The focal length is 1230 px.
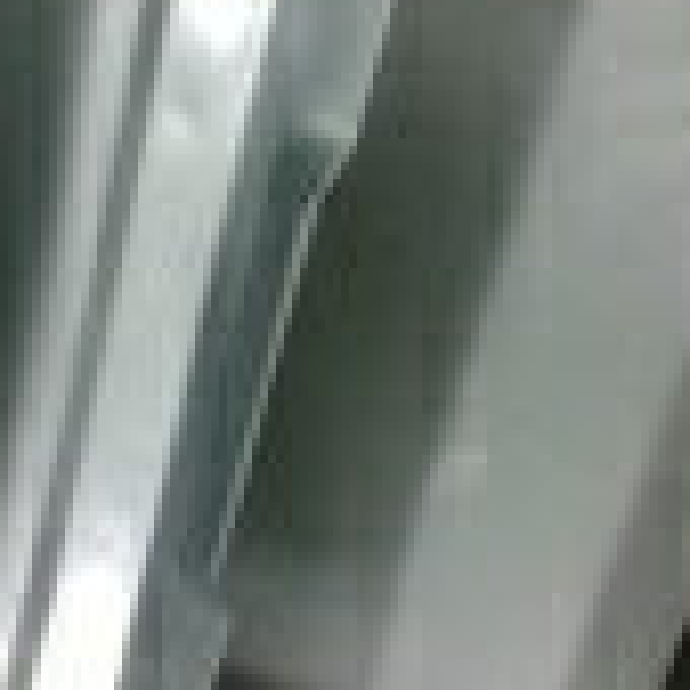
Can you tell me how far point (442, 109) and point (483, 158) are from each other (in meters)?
0.015

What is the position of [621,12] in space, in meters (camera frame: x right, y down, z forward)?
(0.063, -0.076, 0.285)

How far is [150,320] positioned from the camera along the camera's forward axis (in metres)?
0.254

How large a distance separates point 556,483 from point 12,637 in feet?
0.449

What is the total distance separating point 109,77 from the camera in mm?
246

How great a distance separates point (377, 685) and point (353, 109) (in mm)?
177

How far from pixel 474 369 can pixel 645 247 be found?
0.052m

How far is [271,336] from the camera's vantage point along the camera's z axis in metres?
0.235

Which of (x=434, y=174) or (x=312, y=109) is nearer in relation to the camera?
(x=312, y=109)

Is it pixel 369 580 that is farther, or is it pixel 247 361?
pixel 369 580

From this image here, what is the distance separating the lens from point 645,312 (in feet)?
0.972

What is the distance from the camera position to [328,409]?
1.073 feet

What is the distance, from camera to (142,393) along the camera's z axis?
25.8cm

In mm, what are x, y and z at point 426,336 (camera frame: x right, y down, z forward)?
(21, -2, 315)

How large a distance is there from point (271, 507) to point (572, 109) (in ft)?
0.435

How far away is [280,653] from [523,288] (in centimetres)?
12.6

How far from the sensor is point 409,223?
0.310 metres

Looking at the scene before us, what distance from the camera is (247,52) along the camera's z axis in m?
0.236

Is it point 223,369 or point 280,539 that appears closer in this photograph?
point 223,369

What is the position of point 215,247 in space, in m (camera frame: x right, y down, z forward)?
(-0.026, -0.019, 0.246)

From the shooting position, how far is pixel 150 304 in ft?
0.831
